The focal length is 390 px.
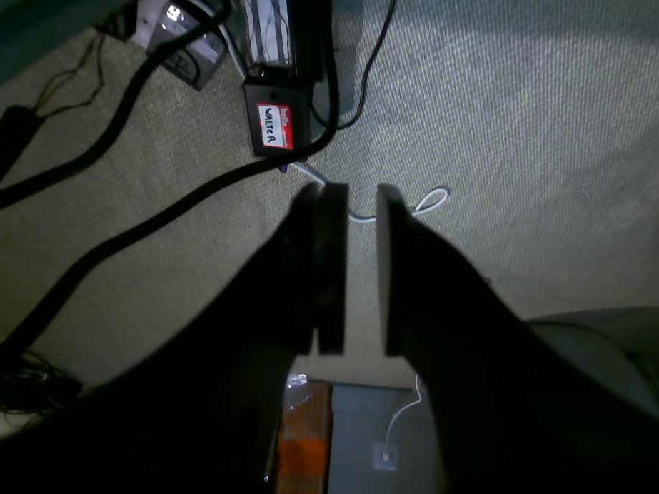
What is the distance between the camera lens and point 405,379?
4.508ft

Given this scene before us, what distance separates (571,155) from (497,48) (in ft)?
0.867

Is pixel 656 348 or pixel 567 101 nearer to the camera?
pixel 567 101

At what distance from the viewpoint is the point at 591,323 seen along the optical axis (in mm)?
1066

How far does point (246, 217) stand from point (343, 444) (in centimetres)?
93.7

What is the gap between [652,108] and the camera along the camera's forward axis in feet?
2.081

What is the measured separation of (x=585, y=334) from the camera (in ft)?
3.609

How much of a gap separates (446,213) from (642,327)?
758 mm

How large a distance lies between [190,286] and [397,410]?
0.890 meters

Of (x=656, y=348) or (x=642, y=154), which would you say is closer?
(x=642, y=154)

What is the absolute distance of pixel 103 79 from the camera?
0.688 metres

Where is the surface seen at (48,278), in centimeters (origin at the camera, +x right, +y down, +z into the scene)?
(-73.8, 8.4, 108.0)

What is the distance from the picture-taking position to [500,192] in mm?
779

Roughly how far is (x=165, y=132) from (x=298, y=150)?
0.270 metres

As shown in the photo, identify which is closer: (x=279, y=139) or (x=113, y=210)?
(x=279, y=139)

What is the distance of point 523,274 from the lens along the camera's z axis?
95.0cm

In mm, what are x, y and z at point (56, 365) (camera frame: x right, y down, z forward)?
(-941, 412, 1415)

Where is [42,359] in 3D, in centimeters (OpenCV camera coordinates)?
(-96.8, 38.1, 138.7)

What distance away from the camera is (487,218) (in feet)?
2.729

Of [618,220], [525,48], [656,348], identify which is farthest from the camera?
[656,348]

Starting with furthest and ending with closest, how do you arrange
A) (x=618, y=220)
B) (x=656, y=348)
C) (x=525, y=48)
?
(x=656, y=348) → (x=618, y=220) → (x=525, y=48)

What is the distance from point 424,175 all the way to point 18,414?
1969 millimetres

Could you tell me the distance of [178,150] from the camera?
763 millimetres
